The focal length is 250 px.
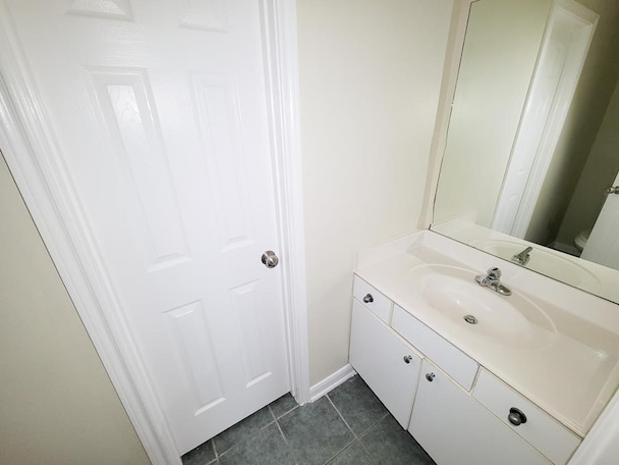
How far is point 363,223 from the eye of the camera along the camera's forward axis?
3.85ft

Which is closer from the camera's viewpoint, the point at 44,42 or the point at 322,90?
the point at 44,42

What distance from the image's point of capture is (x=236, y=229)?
955 mm

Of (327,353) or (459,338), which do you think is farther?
(327,353)

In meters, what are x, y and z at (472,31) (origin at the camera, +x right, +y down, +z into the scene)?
(0.70, -0.86, 1.04)

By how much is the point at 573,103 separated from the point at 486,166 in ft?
1.17

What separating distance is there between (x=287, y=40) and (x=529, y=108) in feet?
3.33

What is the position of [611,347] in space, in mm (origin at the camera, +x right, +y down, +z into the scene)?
(981, 370, 797)

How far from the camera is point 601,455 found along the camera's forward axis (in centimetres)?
39

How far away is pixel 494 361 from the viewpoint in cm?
77

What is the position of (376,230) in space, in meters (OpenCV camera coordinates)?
(0.33, -0.01, 1.23)

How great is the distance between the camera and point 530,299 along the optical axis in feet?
3.34

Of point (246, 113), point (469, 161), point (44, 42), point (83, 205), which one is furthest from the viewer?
point (469, 161)

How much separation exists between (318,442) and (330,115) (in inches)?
58.5

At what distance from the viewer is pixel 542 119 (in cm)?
98

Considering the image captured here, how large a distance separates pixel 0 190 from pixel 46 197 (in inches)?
2.7

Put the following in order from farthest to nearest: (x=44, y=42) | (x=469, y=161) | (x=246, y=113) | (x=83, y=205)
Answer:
(x=469, y=161) → (x=246, y=113) → (x=83, y=205) → (x=44, y=42)

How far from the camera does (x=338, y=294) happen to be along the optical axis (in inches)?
49.7

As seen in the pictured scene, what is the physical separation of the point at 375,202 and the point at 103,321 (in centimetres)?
108

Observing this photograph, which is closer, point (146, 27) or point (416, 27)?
point (146, 27)

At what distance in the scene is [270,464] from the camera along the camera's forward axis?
1.17m

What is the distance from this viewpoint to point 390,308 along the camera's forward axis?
1.08m

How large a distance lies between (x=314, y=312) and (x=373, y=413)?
0.68 m
